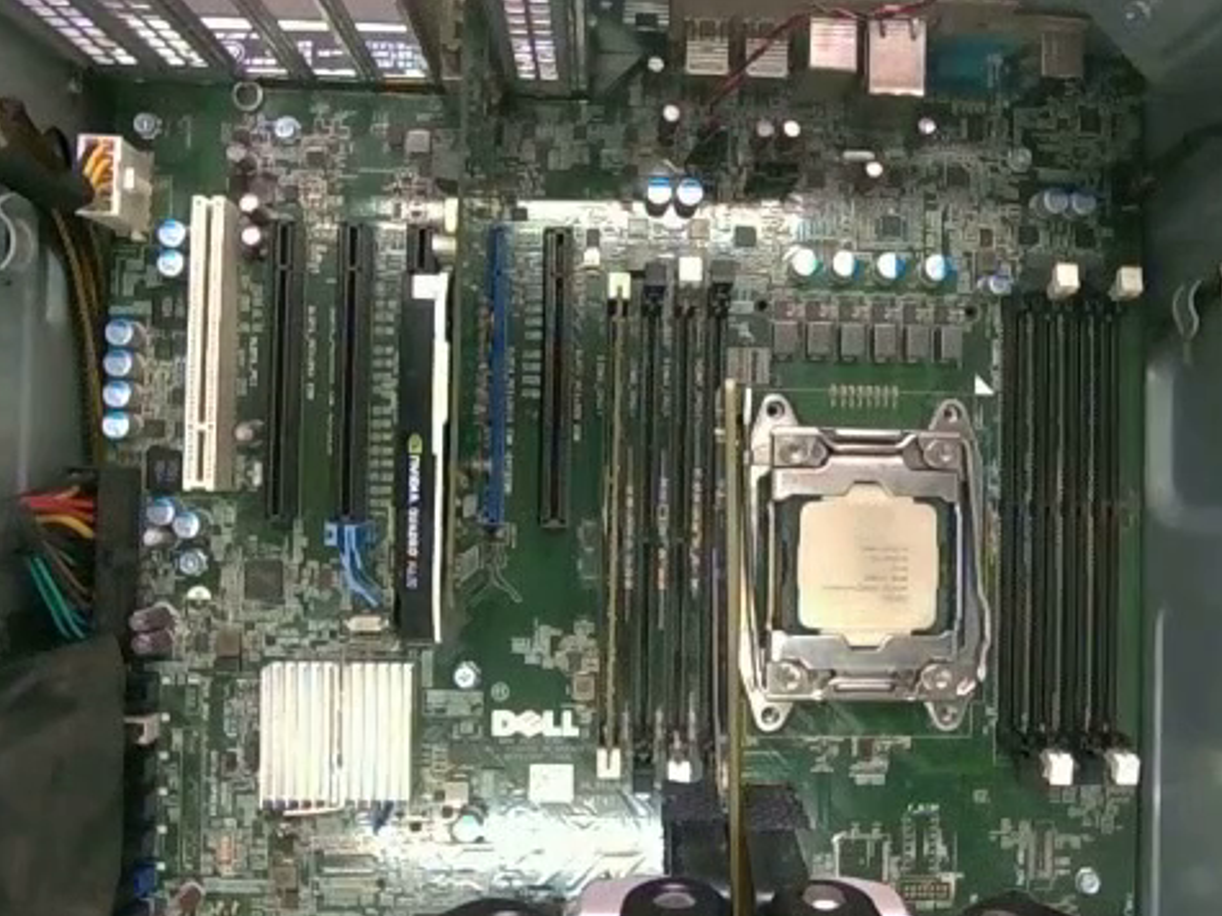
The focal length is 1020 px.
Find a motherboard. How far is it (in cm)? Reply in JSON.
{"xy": [631, 464], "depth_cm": 31.2}
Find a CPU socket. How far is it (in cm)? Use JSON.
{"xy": [865, 611], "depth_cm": 31.0}
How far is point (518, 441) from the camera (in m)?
0.31
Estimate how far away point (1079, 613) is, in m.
0.32
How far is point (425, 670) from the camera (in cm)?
30.9
